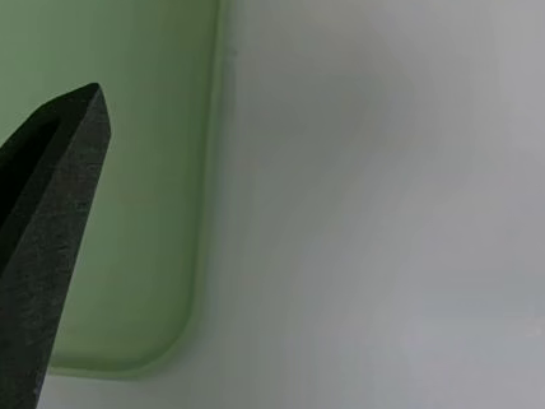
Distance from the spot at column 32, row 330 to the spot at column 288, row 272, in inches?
I'd say 10.0 inches.
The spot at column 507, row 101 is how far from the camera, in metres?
0.339 metres, roughly.
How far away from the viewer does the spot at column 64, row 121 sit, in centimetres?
It's roughly 11.1 centimetres from the lens.
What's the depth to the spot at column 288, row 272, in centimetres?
The depth is 34.8 centimetres.
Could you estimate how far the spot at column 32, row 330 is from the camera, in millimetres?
Somewhere near 96 millimetres.
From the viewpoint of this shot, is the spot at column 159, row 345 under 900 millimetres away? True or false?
True.
